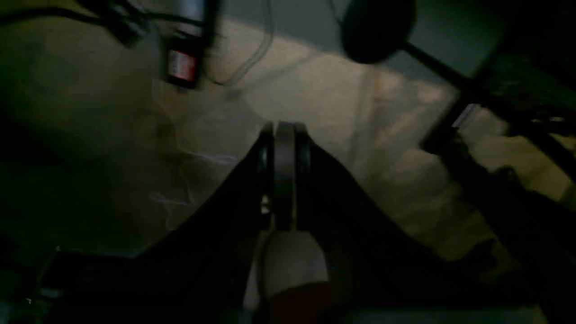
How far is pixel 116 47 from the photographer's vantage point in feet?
1.126

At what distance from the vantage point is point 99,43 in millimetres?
338

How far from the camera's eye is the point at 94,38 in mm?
334

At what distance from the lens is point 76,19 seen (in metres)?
0.319

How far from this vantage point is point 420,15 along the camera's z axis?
0.383 m
